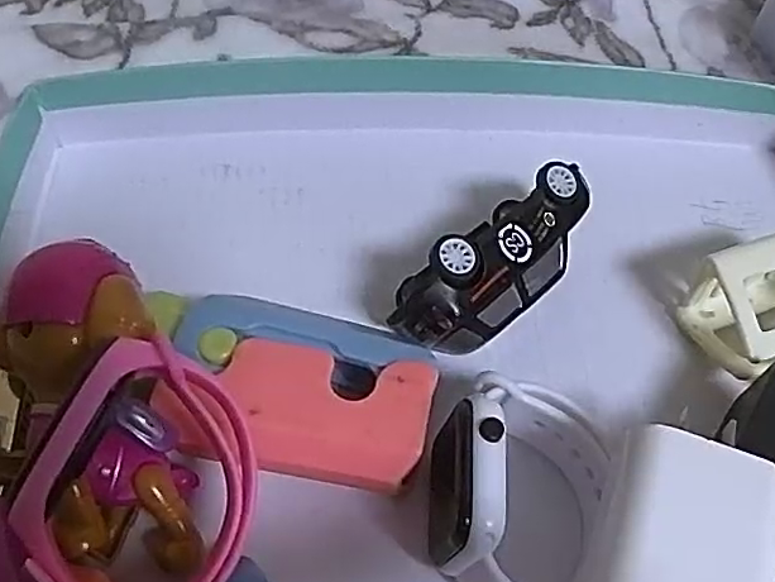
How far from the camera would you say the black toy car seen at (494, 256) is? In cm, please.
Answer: 20 cm, roughly.
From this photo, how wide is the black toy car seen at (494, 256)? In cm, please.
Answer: My estimate is 3 cm.
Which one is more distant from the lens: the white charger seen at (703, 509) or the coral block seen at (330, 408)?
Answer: That would be the coral block.
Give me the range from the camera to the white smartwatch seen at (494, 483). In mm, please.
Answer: 167 mm or so.
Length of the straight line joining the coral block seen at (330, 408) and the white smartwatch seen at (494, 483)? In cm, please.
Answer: approx 5 cm
